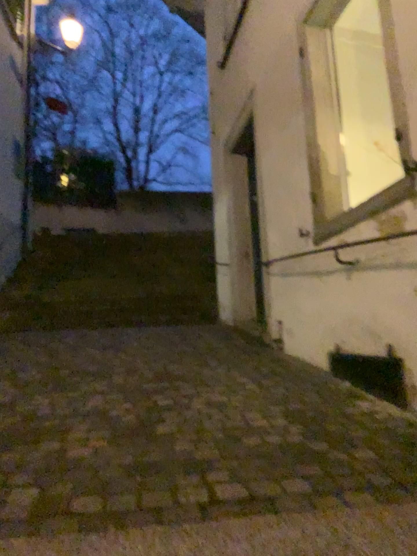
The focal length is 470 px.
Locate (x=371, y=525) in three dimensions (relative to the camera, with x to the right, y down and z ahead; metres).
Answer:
(0.44, 0.68, 1.24)

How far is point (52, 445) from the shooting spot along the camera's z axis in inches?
76.9

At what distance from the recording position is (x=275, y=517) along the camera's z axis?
4.27ft

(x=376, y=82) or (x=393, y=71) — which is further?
(x=376, y=82)

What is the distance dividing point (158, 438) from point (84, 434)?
35 cm

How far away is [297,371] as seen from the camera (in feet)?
10.9

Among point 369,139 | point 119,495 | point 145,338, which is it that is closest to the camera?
point 119,495

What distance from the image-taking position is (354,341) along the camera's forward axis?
2.80 m

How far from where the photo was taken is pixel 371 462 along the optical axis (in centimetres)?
167

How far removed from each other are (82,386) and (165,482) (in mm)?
1546

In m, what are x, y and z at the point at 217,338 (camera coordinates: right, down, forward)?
(0.10, 0.70, 4.86)

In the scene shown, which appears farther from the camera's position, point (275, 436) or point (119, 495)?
point (275, 436)

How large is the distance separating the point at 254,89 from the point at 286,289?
2.20 metres

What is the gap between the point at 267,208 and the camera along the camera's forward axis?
4.42 metres

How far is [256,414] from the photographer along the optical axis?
226cm

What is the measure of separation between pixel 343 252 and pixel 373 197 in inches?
19.3

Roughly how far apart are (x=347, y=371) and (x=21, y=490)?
2.01 metres

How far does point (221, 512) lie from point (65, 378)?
218 centimetres

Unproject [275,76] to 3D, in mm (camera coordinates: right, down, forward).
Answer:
(602, -1729, 4121)

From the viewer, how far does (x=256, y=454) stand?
1.78 meters

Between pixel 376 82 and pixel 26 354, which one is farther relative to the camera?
pixel 26 354

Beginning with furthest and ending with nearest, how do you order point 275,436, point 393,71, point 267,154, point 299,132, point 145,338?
1. point 145,338
2. point 267,154
3. point 299,132
4. point 393,71
5. point 275,436

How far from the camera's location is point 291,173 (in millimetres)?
3846
